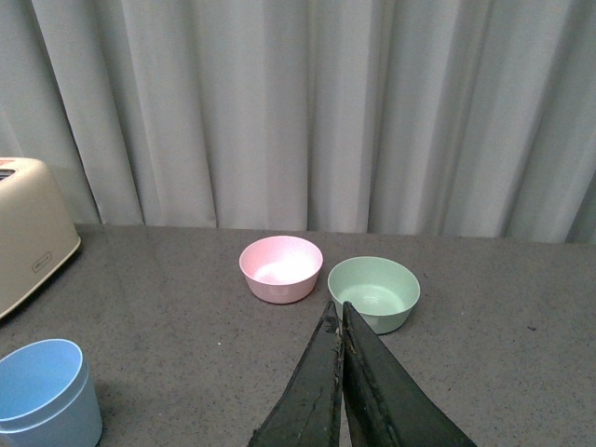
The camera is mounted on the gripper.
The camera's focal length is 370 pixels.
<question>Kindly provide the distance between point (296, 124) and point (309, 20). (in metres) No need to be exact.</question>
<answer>0.15 metres</answer>
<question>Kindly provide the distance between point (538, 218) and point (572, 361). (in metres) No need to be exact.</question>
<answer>0.34 metres</answer>
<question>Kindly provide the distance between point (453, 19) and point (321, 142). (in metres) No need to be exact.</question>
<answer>0.26 metres</answer>
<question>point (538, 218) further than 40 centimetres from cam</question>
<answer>yep</answer>
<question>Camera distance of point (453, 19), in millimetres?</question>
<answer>514 millimetres</answer>
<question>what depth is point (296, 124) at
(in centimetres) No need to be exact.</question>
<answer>60 centimetres</answer>
